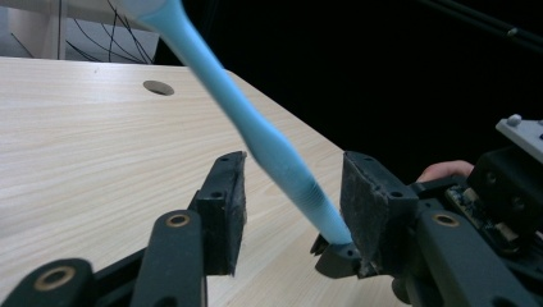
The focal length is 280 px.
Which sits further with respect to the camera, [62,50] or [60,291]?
[62,50]

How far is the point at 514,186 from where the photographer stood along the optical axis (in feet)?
0.496

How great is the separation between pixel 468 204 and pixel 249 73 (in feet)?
4.155

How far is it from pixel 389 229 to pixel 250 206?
0.251 m

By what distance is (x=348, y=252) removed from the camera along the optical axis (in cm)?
14.4

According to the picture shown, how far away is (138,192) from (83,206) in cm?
4.7

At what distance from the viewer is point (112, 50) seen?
175.1cm

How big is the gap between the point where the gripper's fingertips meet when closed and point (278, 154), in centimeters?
1.2

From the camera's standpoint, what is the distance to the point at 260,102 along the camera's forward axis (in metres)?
0.590

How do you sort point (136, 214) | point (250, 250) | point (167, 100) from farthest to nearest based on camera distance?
point (167, 100) > point (250, 250) > point (136, 214)

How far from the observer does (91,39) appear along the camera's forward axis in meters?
1.706

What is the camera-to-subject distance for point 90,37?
1.701 metres

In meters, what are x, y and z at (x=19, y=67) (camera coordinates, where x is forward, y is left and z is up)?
(0.345, 0.314, 0.108)

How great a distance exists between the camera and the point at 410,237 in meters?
0.071

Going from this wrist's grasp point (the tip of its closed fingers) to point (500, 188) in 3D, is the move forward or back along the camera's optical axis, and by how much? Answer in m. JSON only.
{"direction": "forward", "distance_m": 0.046}

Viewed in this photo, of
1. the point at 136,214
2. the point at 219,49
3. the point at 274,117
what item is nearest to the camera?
the point at 136,214

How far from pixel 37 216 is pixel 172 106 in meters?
0.250

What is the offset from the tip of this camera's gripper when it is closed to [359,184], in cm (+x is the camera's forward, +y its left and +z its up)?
(-2.5, -1.8, -0.2)

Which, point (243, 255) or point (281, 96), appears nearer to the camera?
point (243, 255)

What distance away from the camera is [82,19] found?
1.421 meters

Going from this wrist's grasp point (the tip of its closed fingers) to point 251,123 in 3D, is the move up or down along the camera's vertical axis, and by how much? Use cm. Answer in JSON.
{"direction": "up", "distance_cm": 1.8}

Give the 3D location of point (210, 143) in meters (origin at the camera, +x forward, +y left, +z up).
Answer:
(0.386, 0.084, 0.014)

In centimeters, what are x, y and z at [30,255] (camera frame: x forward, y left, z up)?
(18.5, 16.2, -6.8)

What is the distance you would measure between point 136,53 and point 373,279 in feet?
6.280

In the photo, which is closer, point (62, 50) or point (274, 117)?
point (274, 117)

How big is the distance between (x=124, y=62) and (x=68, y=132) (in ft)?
5.698

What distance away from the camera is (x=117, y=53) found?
1760 millimetres
